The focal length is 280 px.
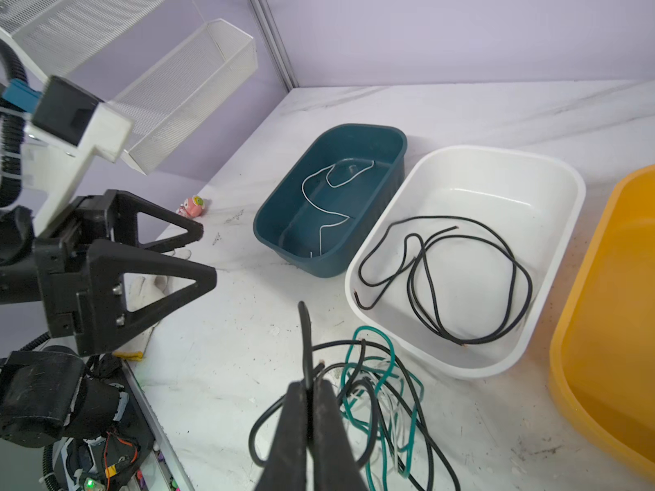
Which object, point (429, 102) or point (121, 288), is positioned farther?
point (429, 102)

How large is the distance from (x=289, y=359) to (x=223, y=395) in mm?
97

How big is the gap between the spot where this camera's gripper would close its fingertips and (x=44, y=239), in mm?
175

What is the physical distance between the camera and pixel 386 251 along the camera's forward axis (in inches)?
14.02

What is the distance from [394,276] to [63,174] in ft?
1.06

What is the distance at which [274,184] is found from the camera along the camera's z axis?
0.56 metres

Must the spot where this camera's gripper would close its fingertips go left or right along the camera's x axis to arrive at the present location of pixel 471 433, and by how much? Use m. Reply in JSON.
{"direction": "right", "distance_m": 0.133}

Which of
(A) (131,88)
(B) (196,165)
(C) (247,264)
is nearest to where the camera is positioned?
(C) (247,264)

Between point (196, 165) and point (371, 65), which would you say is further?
point (196, 165)

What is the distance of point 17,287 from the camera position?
0.16m

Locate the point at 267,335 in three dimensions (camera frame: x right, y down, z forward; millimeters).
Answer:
(-83, 114, 375)

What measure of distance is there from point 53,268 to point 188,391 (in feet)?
0.92

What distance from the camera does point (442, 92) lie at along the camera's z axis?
0.53 m

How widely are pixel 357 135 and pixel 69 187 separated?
39.4cm

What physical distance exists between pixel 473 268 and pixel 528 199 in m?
0.10

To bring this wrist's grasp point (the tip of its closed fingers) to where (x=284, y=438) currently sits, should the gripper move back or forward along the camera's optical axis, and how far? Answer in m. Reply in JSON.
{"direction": "back", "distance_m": 0.027}

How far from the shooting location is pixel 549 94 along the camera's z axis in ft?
1.44

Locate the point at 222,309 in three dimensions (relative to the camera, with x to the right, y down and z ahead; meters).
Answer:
(-0.165, 0.093, 0.423)

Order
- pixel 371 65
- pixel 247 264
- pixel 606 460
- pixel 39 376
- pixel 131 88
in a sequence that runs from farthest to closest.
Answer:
pixel 371 65, pixel 131 88, pixel 247 264, pixel 39 376, pixel 606 460

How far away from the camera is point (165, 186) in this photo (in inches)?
24.83

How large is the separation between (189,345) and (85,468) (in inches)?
7.52

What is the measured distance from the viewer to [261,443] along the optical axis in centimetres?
30.4

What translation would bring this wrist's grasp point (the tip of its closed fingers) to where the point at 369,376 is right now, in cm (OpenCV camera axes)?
(5.2, 8.2, 20.6)

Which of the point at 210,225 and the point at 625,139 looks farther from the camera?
the point at 210,225

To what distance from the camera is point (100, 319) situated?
6.15 inches

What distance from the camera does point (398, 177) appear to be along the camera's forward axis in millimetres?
397

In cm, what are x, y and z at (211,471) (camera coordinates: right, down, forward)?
(-13.0, 23.5, 30.4)
